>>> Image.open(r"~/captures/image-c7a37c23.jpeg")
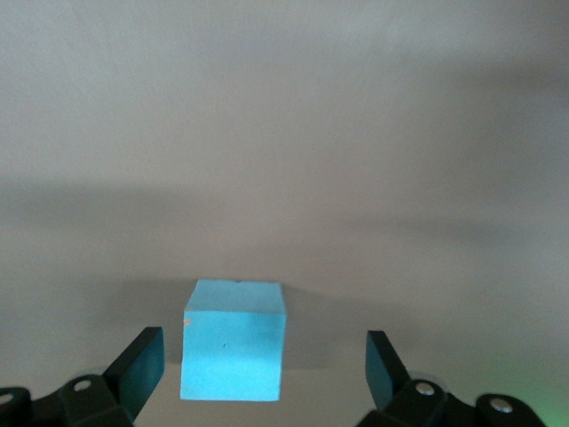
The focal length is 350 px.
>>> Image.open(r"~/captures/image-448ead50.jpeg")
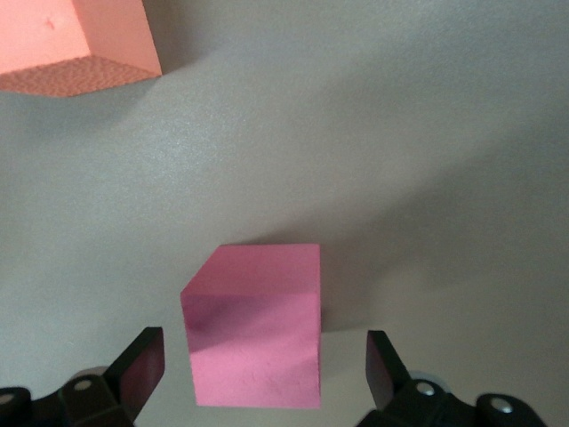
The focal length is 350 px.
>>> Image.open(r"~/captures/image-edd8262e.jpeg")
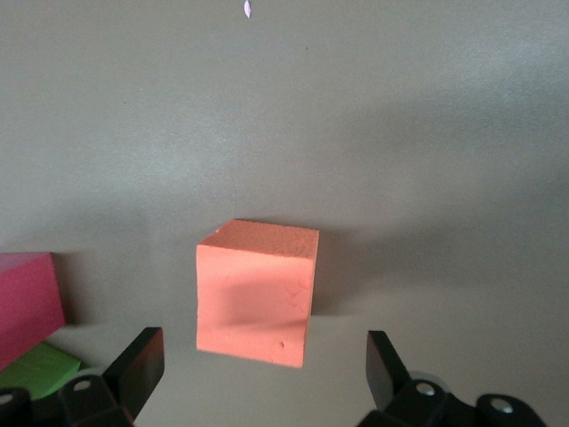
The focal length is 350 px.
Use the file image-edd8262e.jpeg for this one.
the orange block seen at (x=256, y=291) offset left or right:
Left 5 mm.
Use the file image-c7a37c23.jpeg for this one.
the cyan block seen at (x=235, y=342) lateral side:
Left.
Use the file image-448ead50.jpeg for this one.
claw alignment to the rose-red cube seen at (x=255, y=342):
Left 4 mm, then up 8 mm.
